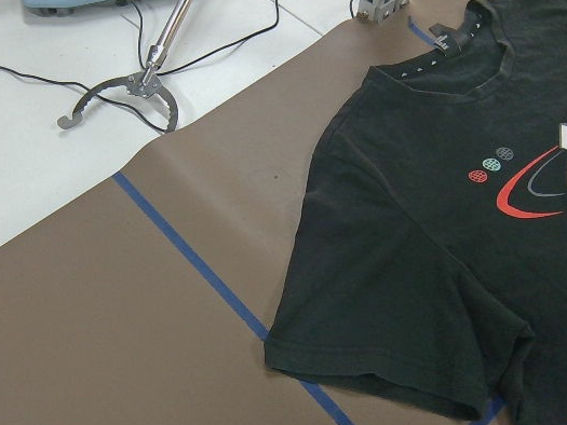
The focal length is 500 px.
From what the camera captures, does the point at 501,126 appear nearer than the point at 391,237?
No

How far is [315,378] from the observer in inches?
16.24

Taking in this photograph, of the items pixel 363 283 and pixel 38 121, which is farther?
pixel 38 121

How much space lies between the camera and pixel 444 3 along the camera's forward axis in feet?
2.19

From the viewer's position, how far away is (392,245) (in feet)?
1.56

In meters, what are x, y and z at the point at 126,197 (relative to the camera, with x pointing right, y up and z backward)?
(-0.157, 0.015, -0.500)

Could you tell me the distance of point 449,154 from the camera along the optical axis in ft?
1.75

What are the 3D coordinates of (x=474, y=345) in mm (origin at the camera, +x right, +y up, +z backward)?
(159, -112, -421)

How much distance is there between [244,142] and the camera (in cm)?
54.1

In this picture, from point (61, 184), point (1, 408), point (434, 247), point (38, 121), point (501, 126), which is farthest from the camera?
point (38, 121)

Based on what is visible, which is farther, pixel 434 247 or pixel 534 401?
pixel 434 247

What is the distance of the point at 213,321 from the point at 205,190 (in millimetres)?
140

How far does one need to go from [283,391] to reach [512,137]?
0.36m

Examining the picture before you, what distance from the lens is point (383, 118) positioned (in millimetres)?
555

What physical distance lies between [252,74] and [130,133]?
0.20m

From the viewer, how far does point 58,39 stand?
776 millimetres

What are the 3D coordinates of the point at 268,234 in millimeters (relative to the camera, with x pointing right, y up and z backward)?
(-15, -21, -484)

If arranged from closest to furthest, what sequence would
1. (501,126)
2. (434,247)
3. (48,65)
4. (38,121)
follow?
(434,247) → (501,126) → (38,121) → (48,65)

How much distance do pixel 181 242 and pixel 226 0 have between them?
517 mm

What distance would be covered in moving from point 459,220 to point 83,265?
36.0cm

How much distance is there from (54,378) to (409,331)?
0.30m

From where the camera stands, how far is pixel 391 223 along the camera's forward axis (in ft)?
1.60

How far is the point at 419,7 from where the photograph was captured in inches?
25.99
